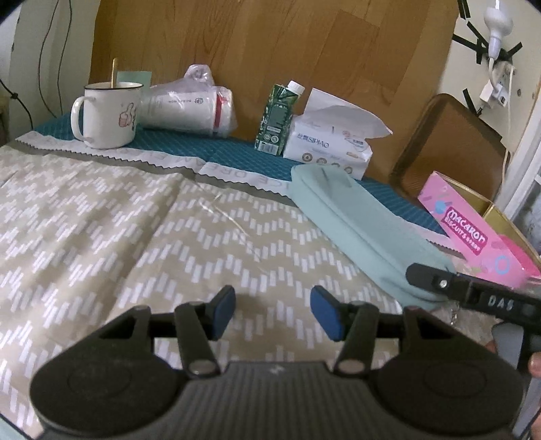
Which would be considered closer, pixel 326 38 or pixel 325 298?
pixel 325 298

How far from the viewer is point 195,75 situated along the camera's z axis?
0.36 m

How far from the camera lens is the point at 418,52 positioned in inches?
13.55

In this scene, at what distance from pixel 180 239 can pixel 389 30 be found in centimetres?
50.3

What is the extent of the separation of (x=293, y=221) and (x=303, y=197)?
0.093ft

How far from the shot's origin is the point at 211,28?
331mm

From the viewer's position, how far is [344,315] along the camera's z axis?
0.10m

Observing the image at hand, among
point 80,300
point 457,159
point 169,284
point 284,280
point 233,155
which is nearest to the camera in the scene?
point 80,300

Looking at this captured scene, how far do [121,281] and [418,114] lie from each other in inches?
22.50

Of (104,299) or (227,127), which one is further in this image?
(227,127)

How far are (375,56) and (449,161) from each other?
29.4cm

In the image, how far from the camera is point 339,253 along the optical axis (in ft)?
0.73

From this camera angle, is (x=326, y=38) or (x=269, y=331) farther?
(x=326, y=38)

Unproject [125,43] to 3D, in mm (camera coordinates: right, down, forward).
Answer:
(-298, -371, 320)

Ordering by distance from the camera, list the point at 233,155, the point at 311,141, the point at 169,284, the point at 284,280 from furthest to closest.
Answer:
the point at 311,141 > the point at 233,155 > the point at 284,280 > the point at 169,284

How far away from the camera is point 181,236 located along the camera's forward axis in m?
0.18

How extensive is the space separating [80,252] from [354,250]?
0.22 m

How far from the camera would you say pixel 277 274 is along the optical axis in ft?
0.59

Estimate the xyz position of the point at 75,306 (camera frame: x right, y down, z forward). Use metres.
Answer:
(-0.113, 0.042, 0.103)

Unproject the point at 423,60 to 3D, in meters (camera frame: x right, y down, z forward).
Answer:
(0.296, -0.347, 0.353)

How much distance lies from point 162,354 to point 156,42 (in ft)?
1.67

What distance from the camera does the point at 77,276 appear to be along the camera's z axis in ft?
0.39

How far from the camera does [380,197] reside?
1.268 ft
